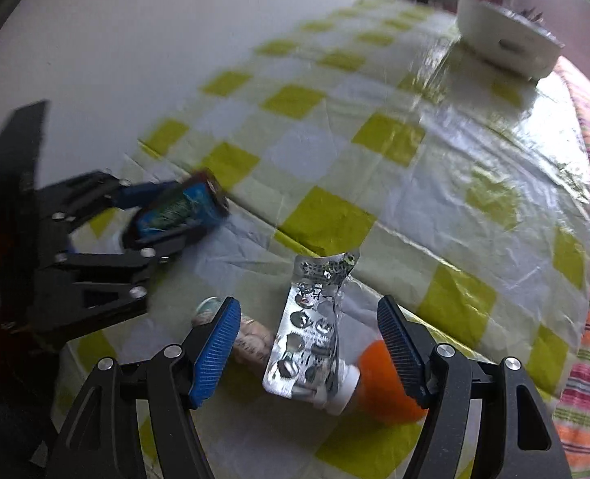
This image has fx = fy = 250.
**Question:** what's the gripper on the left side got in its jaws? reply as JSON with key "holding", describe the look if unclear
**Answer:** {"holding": "dark rounded object with a bluish face"}

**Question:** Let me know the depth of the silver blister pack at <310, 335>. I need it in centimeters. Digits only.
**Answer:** 12.2

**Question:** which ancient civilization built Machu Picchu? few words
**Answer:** The Inca

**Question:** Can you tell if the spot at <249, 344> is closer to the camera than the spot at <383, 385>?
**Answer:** no

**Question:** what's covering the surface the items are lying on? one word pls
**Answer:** Tablecloth

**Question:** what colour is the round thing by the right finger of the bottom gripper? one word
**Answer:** Orange

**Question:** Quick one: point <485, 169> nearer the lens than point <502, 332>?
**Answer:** no

